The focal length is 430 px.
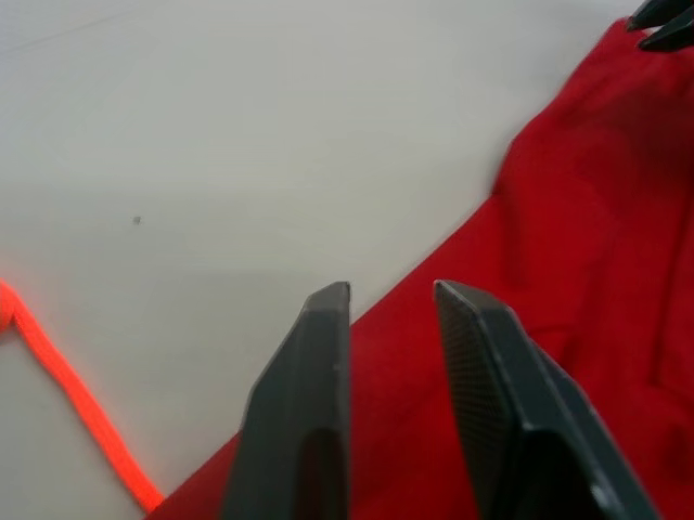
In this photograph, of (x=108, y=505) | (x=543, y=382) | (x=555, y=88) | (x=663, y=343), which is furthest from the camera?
(x=555, y=88)

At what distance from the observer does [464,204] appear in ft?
0.637

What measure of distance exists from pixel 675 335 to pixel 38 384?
21.6cm

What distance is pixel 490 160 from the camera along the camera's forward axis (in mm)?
214

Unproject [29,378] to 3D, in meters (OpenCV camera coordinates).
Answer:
(-0.093, 0.035, 0.123)

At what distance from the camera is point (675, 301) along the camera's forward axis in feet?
0.553

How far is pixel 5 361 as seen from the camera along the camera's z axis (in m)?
0.125

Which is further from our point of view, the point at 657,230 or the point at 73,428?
the point at 657,230

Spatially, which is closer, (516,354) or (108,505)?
(516,354)

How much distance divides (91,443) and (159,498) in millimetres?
24

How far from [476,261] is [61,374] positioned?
0.493ft

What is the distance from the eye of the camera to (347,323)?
7.5 centimetres

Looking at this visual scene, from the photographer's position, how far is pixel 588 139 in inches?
9.15

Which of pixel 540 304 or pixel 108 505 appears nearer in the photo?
pixel 108 505

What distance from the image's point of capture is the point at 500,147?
0.727ft

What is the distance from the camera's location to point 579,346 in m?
0.151

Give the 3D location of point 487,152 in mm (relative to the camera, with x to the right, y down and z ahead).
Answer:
(72, -55, 217)

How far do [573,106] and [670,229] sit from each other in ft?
0.309

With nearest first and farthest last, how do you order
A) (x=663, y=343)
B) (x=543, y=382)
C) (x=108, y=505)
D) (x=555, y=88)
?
1. (x=543, y=382)
2. (x=108, y=505)
3. (x=663, y=343)
4. (x=555, y=88)

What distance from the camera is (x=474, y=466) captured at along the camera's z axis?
2.75 inches

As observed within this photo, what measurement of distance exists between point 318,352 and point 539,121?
0.740 feet

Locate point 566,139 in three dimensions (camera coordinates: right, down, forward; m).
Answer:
(0.120, -0.066, 0.231)

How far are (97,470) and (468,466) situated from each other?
0.099 metres
